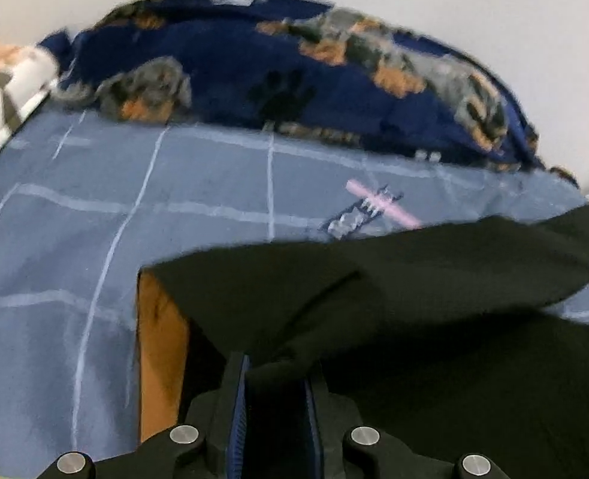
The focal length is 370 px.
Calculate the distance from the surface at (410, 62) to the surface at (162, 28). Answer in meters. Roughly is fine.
about 0.36 m
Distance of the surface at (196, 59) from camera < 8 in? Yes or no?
no
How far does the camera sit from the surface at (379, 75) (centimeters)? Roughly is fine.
about 45 cm
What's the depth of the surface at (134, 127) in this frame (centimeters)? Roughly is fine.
about 40 cm
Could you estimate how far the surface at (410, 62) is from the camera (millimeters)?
about 488 mm
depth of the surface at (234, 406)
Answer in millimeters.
about 88 mm
